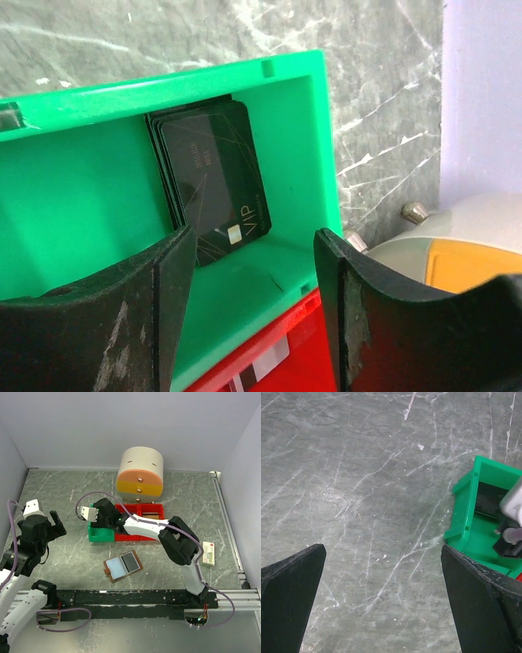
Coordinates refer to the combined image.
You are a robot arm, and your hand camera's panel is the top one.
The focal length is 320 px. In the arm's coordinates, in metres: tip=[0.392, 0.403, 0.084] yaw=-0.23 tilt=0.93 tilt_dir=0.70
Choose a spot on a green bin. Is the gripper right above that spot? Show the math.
Green bin: at (82, 205)
Spot straight below the gripper: (208, 210)
Offset right in the image ~ -0.061 m
Offset up in the image ~ 0.007 m
Image right, in the arm's axes = (cos(yaw), sin(yaw)) = (cos(-0.23), sin(-0.23)) = (0.974, -0.228)
Image up, in the arm's axes = (-sin(yaw), cos(yaw)) = (0.228, 0.974)
Move = offset right * image right + offset up * image up = -0.061 * (0.974, -0.228) + 0.007 * (0.228, 0.974) = (-0.058, 0.021) m
New position = tip + move = (0.392, 0.403) + (-0.058, 0.021) = (0.334, 0.424) m
Length of the move = sqrt((-0.058)**2 + 0.021**2) = 0.062 m
Lined up (within 0.02 m)? 0.062 >= 0.02, so no
